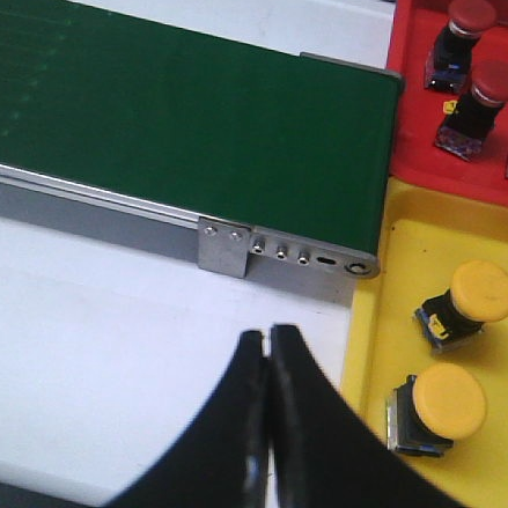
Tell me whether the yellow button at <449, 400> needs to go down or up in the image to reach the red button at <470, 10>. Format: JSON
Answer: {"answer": "up"}
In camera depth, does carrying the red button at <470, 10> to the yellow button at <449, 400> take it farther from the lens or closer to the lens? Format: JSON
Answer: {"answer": "closer"}
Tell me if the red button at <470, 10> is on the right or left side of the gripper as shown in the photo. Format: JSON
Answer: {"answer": "right"}
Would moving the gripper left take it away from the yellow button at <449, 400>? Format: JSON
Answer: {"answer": true}
